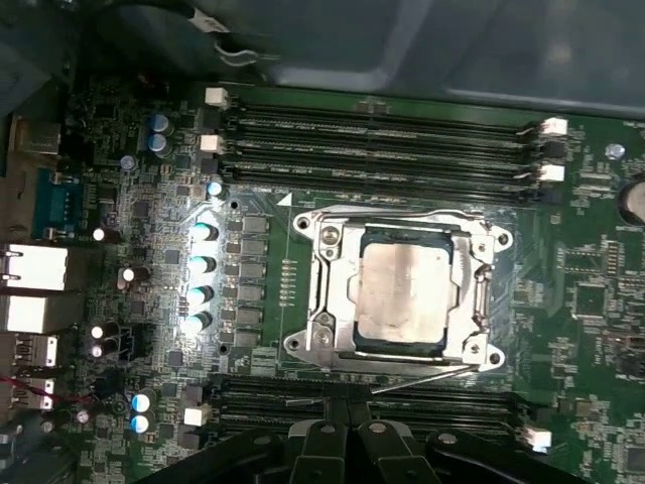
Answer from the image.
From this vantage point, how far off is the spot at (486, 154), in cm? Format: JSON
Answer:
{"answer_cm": 18.7}
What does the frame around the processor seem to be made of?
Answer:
Shiny metal
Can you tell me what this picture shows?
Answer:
A robot gripper reaches over a green computer motherboard with a processor in its socket and long dark memory slots on either side.
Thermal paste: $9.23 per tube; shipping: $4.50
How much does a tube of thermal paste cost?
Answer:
$9.23
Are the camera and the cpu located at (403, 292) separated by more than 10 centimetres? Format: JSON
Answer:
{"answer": true}
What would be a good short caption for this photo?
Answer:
Gripper above a computer motherboard
